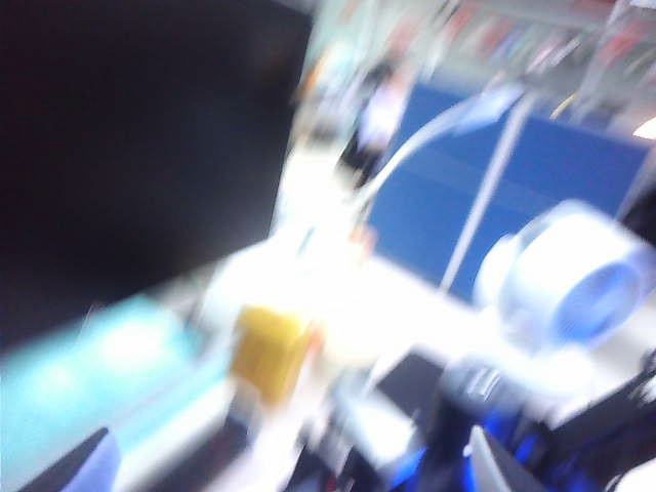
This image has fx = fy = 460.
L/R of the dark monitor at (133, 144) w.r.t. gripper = left
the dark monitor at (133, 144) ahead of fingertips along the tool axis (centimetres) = 27.7
